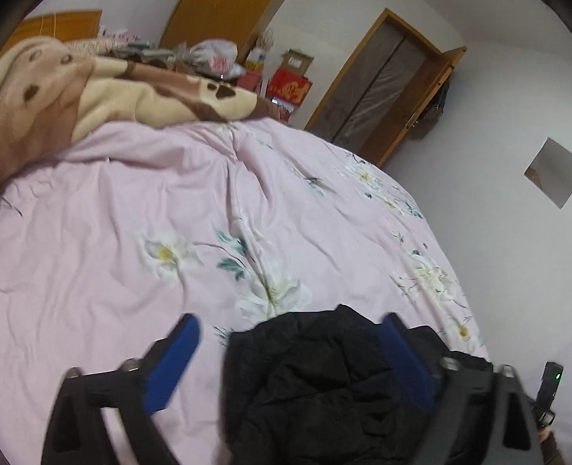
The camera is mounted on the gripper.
1. In this image, which is closer: the point at x=254, y=318 or the point at x=408, y=153? Tell me briefly.
The point at x=254, y=318 is closer to the camera.
2. Need depth of the point at x=251, y=441 from the camera. Answer in cm. Tell me briefly.
About 17.5 cm from the camera.
3. How far is the point at x=469, y=318 from me, looking through this camera in cm? Tell me briefly.
The point at x=469, y=318 sits about 50.8 cm away.
4. Calculate the distance from the point at x=217, y=439 to the point at x=207, y=160. Answer in cm. Tell me briefly.
~52.2 cm
5. Distance of the point at x=217, y=439 from the lens in cm? Tell me briefly.
About 18.9 cm.
